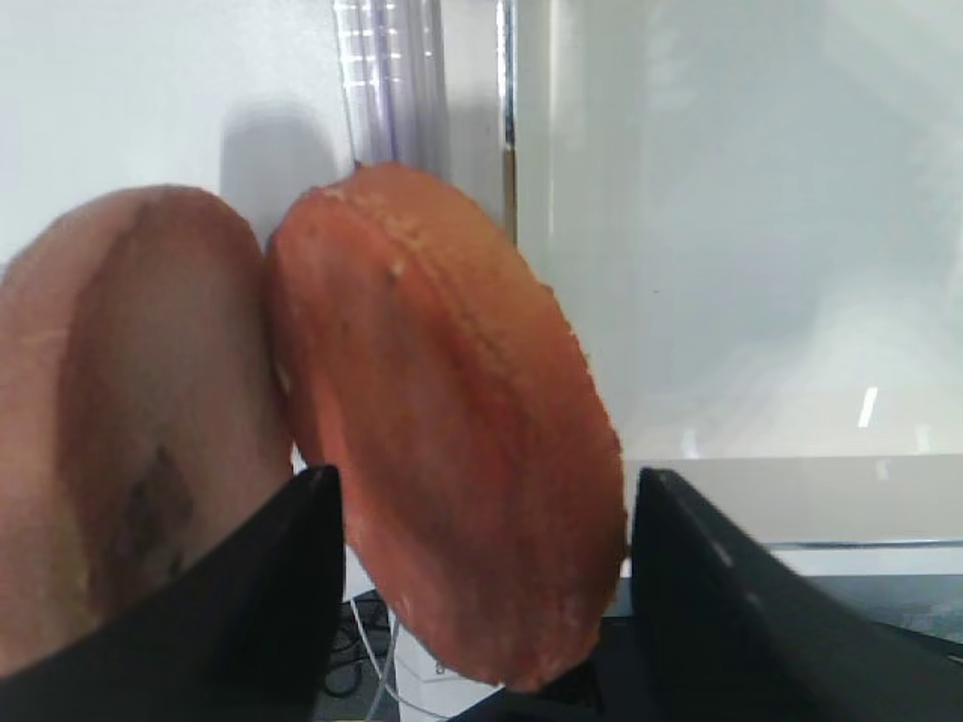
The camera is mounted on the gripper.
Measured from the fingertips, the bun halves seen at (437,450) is 13 mm away.
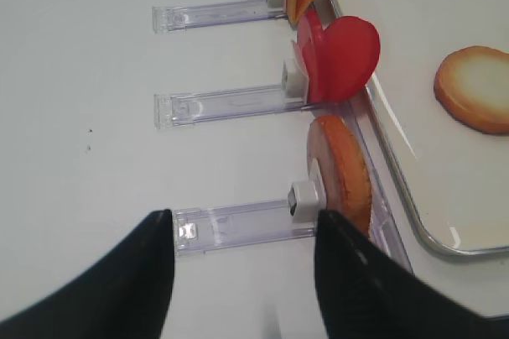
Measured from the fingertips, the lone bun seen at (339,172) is 143 mm away.
